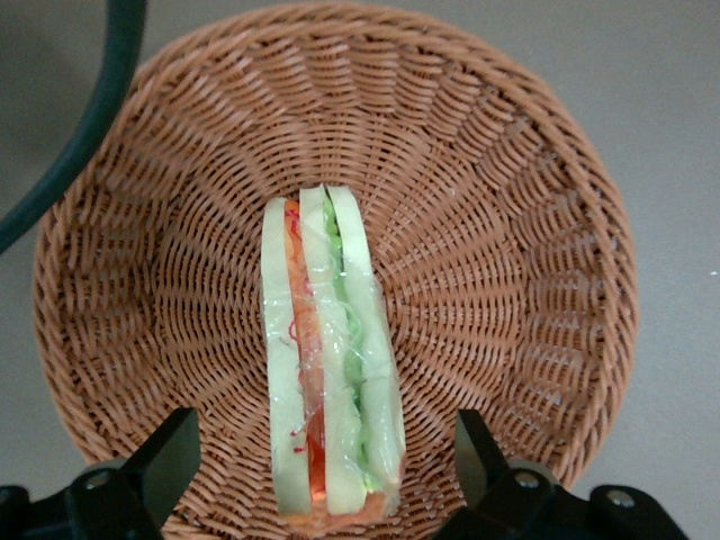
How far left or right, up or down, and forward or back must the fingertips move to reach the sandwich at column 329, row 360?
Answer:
Left 1 millimetre, up 17 millimetres, forward 12 millimetres
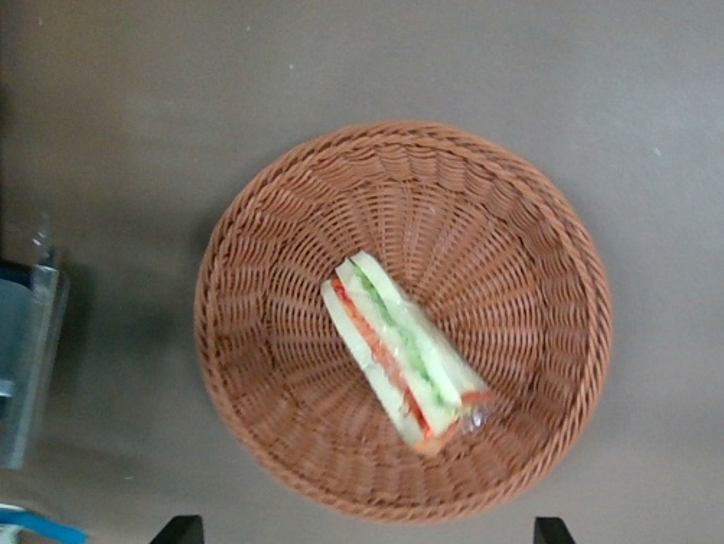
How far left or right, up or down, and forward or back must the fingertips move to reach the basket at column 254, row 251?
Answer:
Left 102 millimetres, up 78 millimetres, forward 257 millimetres
